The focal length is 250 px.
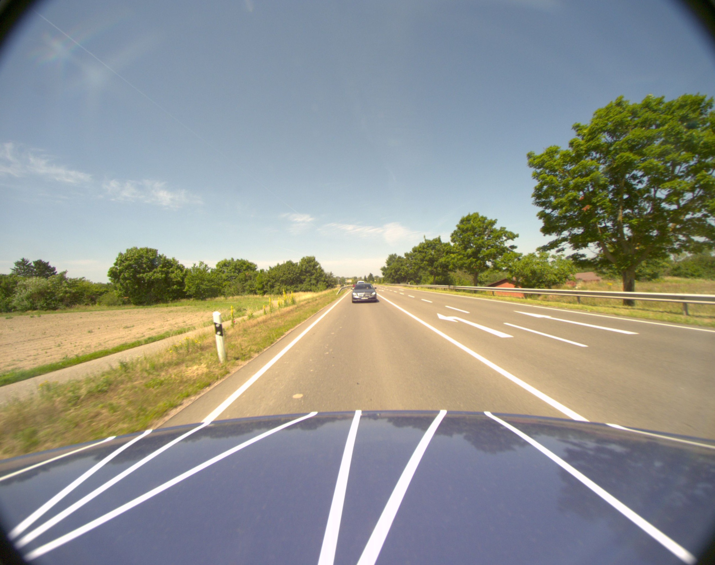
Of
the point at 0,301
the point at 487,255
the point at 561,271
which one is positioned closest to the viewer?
the point at 487,255

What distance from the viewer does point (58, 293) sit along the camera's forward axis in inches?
1888

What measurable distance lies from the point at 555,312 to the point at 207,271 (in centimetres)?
5920

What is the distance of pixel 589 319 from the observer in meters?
9.04

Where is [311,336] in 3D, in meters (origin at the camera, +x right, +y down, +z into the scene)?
(-1.49, 1.61, 7.90)

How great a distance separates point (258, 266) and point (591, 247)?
71.9 m

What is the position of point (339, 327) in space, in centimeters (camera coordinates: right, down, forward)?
(-70, 155, 916)

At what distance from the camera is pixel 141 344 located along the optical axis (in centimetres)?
1309

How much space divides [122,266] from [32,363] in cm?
4654

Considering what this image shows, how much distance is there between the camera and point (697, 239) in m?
9.38

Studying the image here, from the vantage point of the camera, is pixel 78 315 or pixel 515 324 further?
pixel 78 315

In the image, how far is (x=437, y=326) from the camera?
875cm

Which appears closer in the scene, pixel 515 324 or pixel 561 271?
pixel 515 324

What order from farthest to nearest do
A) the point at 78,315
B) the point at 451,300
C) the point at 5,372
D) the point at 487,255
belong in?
the point at 78,315 → the point at 487,255 → the point at 451,300 → the point at 5,372

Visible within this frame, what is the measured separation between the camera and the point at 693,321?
7975mm

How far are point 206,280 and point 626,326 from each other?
59.9m

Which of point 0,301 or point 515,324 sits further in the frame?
point 0,301

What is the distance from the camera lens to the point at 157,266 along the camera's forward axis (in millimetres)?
51293

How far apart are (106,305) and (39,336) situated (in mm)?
40745

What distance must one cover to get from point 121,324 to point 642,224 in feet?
120

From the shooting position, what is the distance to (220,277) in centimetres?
5433

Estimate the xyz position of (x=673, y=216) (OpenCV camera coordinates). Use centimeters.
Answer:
(1270, -277, 1012)

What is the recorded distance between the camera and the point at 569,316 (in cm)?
1008
